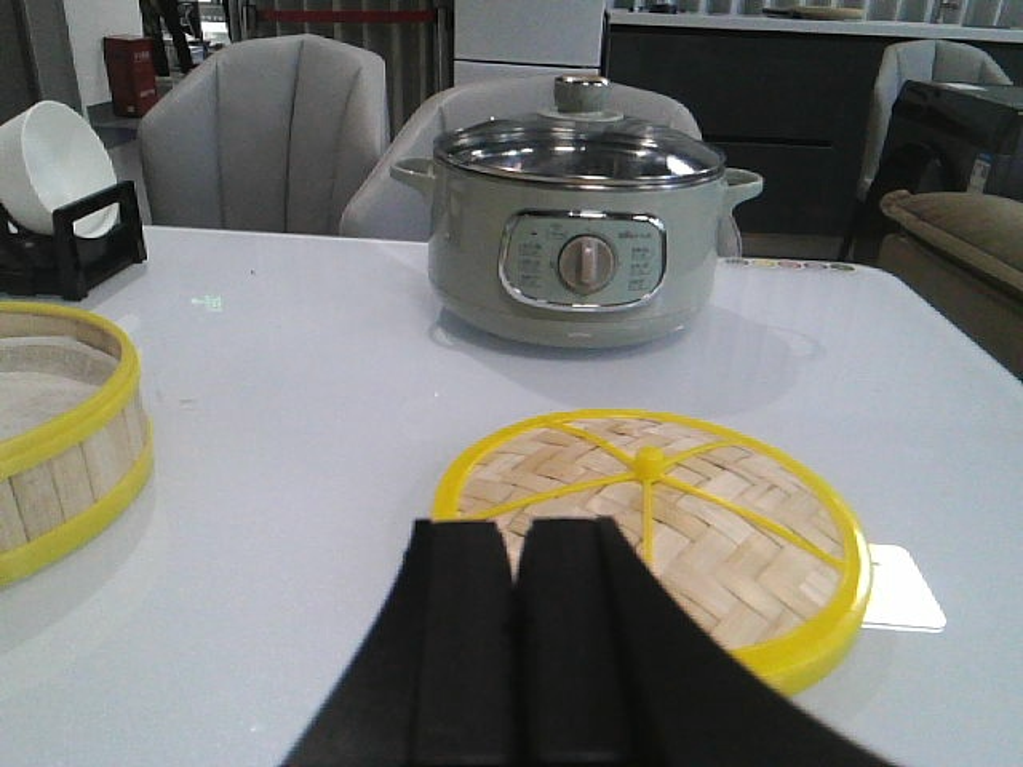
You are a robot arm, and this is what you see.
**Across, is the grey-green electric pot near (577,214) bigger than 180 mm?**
Yes.

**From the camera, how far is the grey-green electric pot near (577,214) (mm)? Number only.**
550

